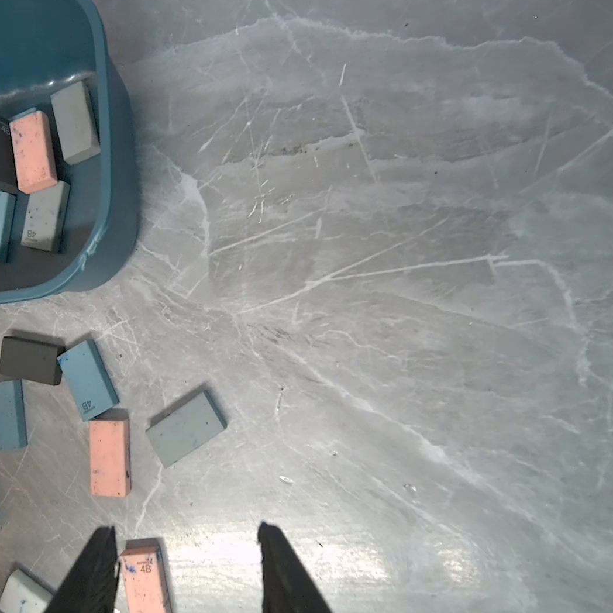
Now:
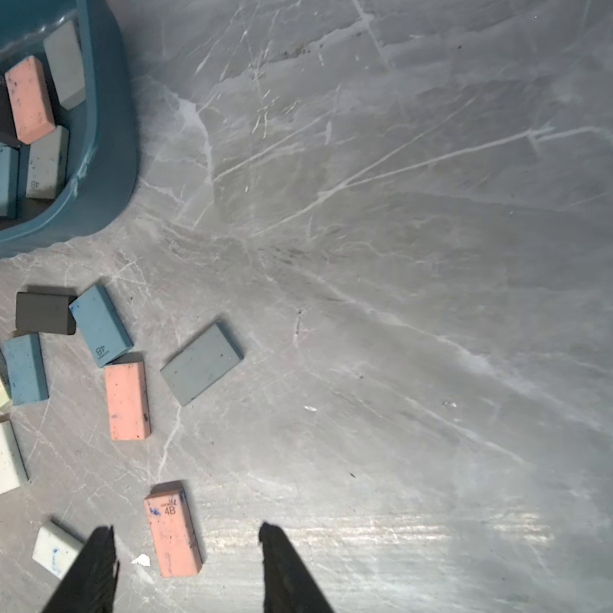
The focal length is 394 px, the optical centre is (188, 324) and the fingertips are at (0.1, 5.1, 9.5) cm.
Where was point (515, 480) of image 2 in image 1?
[461, 560]
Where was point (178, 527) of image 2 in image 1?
[152, 585]
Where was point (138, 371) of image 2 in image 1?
[123, 428]
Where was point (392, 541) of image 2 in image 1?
[352, 609]
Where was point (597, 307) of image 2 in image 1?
[535, 414]
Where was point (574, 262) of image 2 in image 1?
[519, 373]
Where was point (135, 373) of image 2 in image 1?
[121, 431]
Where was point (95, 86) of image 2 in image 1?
[110, 164]
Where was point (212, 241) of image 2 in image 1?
[204, 311]
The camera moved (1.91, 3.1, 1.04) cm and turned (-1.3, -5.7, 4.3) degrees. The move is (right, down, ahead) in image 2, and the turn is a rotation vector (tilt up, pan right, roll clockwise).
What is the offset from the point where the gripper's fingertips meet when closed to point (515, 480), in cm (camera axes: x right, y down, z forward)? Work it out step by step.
Same point in image 1: (461, 560)
Lens distortion: small, but non-square pixels can throw off triangulation
Depth ≈ 18.1 cm
Right of the camera ≈ 15.1 cm
Down from the camera ≈ 6.7 cm
From the fingertips = (right, down, depth) − fingertips = (15.1, 6.7, 18.1) − (0.1, 5.1, 9.5) = (15.0, 1.6, 8.6) cm
Would the fingertips close on that exact spot? no
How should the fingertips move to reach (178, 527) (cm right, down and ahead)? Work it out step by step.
Same point in image 1: (152, 585)
Lens distortion: small, but non-square pixels can throw off triangulation
Depth ≈ 23.3 cm
Right of the camera ≈ -0.6 cm
Down from the camera ≈ 11.2 cm
From the fingertips = (right, down, depth) − fingertips = (-0.6, 11.2, 23.3) − (0.1, 5.1, 9.5) = (-0.7, 6.1, 13.8) cm
Would the fingertips close on that exact spot? no
